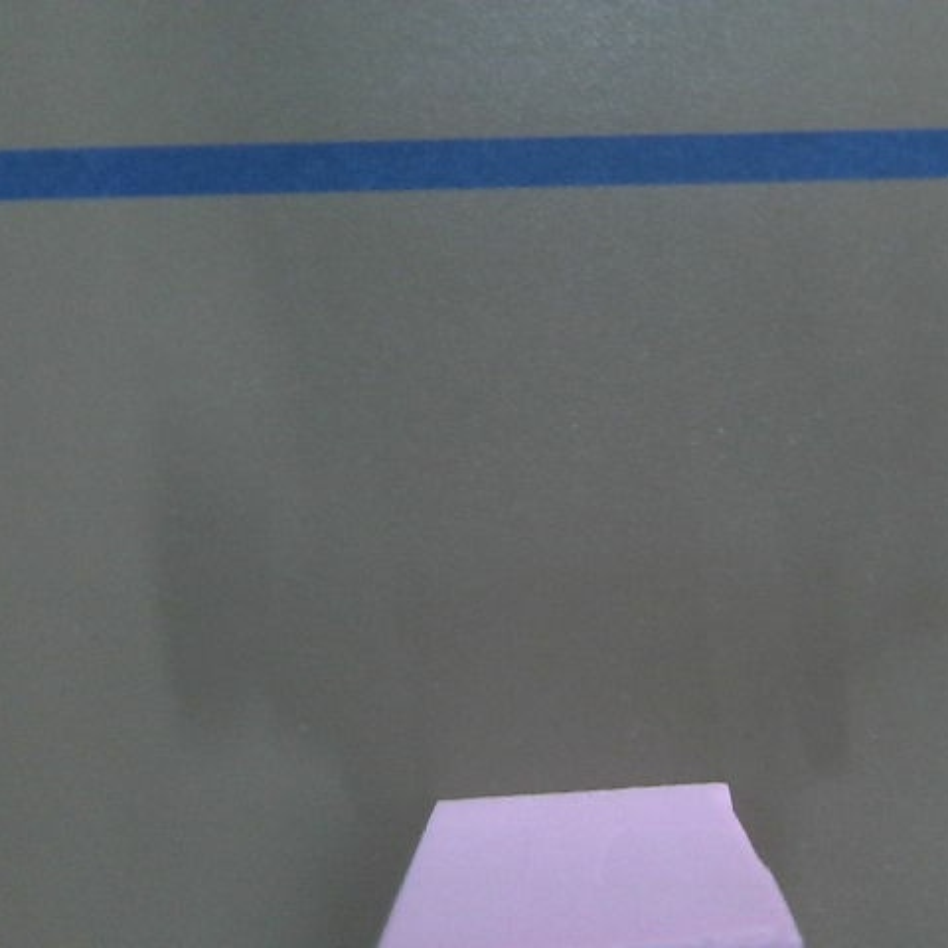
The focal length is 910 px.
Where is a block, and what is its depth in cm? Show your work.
Position in the image: (644, 868)
Edges: (411, 866), (763, 866)
Span in the image = 763 - 411 = 352 px
Physical span: about 6.2 cm
Depth = focal length * physical span / span in the image = 910 * 6.2 / 352 = 16.0 cm
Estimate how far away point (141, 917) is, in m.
0.194
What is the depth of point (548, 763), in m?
0.194
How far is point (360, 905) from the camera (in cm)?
19.5
